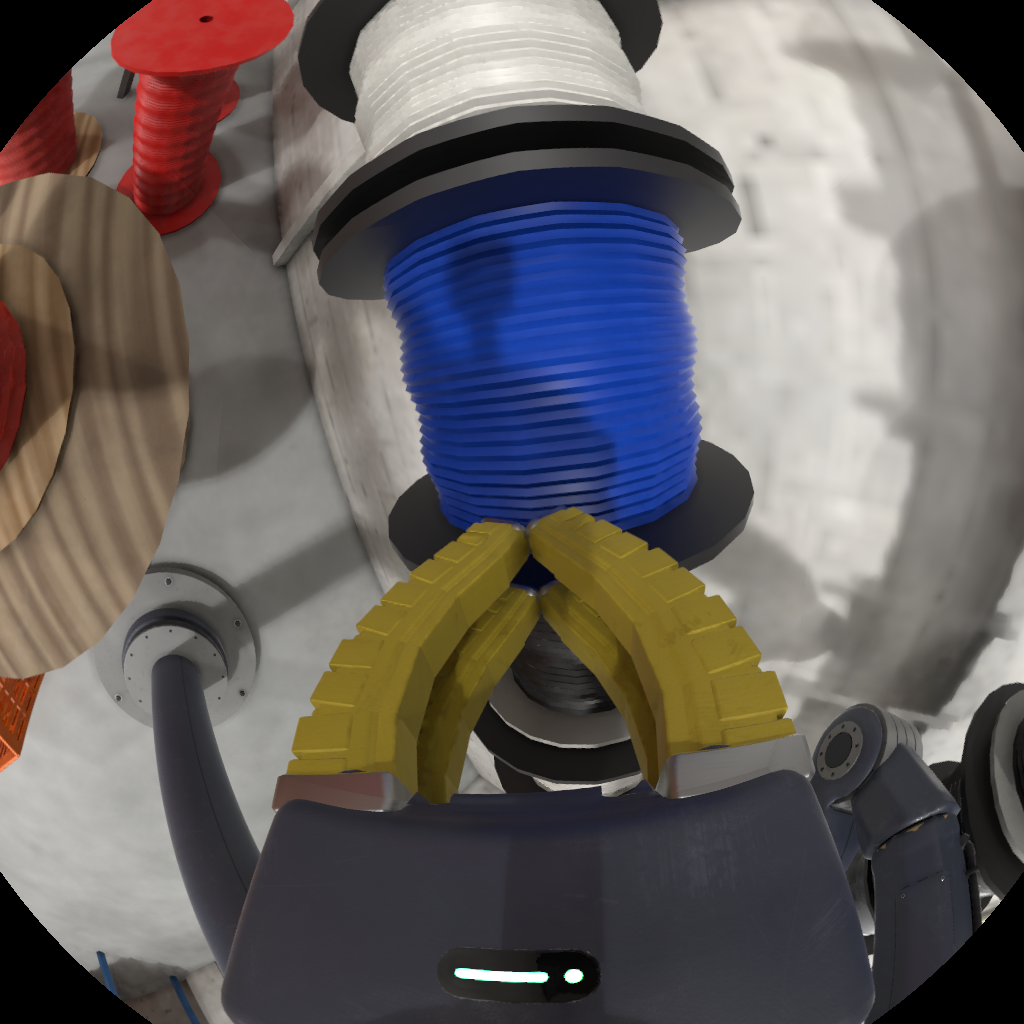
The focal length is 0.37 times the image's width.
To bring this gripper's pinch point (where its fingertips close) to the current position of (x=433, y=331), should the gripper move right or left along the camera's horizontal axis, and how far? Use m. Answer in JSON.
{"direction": "left", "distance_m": 0.044}

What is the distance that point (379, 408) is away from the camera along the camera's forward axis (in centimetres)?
76.7

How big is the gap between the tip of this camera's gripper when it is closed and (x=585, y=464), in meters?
0.049

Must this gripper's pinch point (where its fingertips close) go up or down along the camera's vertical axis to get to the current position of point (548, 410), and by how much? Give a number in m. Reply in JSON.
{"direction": "up", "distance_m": 0.064}

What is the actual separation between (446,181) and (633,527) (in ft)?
0.546

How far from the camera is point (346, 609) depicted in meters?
1.195

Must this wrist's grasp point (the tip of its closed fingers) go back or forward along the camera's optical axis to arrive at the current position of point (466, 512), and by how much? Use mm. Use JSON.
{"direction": "forward", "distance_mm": 60}

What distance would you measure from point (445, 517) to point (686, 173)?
8.46 inches

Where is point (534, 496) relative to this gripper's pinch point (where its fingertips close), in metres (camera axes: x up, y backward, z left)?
(0.028, -0.024, -0.002)

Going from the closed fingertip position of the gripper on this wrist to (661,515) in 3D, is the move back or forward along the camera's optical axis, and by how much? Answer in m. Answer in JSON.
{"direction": "forward", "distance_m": 0.038}

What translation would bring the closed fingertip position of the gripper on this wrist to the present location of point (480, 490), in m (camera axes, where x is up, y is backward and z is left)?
(0.031, -0.036, 0.024)

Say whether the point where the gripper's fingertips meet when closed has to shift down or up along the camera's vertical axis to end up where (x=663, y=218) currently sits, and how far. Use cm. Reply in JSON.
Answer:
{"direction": "up", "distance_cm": 15.9}

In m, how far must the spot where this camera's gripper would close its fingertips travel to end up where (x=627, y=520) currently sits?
0.062

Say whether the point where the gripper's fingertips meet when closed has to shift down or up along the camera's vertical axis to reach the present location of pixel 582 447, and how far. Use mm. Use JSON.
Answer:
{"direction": "up", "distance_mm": 48}

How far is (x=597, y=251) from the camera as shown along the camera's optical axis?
124 millimetres

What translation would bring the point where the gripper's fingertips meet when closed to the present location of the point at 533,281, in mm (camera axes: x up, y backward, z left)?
(111, 16, 0)

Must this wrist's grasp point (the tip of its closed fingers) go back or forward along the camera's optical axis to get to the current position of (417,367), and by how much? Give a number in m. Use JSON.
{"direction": "forward", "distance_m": 0.025}

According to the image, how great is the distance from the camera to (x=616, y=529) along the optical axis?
0.114 metres

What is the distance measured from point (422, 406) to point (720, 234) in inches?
7.96

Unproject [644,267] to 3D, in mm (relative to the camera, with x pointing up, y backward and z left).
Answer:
(107, -134, -58)
